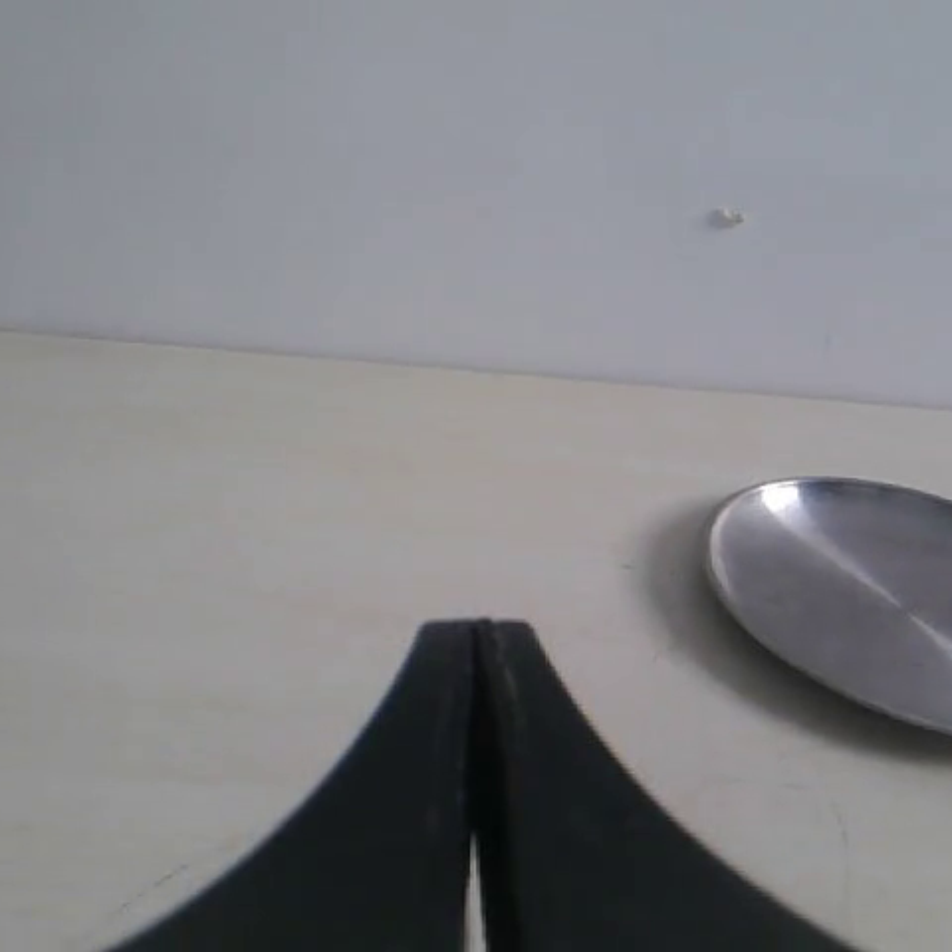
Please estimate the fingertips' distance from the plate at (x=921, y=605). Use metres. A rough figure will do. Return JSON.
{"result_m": 0.43}
